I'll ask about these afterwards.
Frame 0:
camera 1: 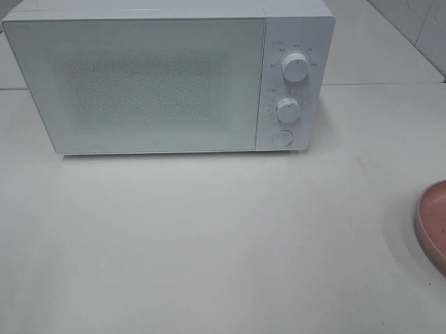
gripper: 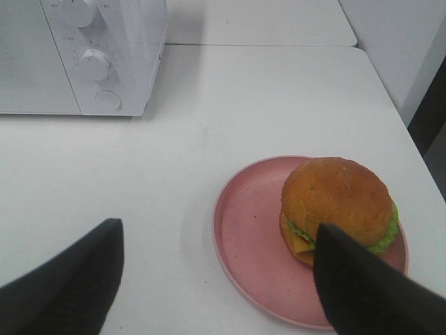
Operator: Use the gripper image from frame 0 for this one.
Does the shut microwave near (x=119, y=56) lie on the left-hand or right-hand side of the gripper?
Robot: left
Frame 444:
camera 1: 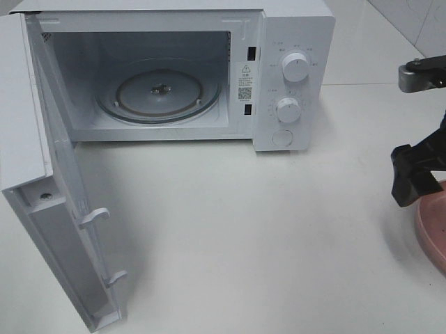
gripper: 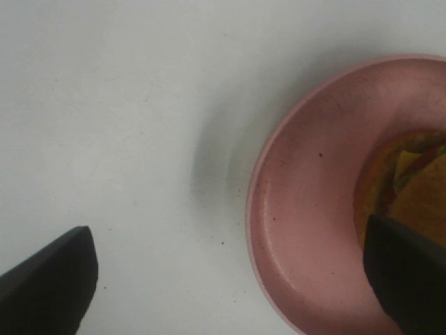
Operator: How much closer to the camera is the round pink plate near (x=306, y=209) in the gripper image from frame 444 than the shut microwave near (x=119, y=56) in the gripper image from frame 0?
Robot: 200mm
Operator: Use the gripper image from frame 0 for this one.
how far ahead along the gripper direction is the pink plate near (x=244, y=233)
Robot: roughly 237mm
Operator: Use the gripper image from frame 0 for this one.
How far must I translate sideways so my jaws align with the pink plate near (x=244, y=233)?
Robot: 29mm to the right
